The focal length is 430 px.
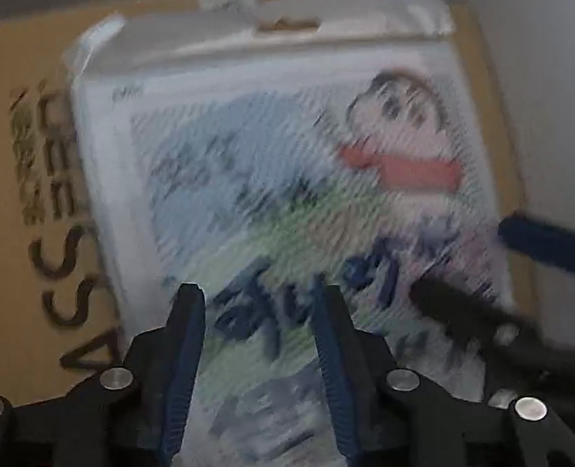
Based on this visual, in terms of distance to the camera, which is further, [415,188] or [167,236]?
[415,188]

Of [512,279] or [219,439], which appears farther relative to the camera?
[512,279]

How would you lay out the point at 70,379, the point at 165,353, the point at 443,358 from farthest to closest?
1. the point at 443,358
2. the point at 70,379
3. the point at 165,353

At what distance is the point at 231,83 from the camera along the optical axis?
0.152 m

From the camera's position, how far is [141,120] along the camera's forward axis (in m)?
0.140

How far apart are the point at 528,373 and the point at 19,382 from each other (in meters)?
0.169

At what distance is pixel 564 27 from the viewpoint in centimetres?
16.2

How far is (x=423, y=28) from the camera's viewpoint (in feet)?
0.629

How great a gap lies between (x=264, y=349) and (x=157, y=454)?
0.289ft

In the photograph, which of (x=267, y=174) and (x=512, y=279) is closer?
(x=267, y=174)

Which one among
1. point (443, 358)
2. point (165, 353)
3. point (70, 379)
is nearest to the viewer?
point (165, 353)

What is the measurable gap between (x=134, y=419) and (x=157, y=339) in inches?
0.94

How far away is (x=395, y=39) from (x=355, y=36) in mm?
23

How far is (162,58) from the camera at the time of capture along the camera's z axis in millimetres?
143

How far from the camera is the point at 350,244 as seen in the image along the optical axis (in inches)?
6.37

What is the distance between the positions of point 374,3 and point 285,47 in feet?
0.193

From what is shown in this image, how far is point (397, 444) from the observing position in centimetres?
6.7

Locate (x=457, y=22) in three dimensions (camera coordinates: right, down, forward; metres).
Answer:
(0.096, -0.112, 0.204)

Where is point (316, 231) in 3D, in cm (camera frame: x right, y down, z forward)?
(1.0, -0.1, 15.6)

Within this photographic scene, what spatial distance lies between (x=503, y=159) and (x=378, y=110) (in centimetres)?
8.4

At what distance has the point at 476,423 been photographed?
0.228 ft

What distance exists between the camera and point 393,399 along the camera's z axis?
0.073 meters

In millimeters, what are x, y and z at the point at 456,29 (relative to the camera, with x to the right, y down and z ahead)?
(93, -107, 203)
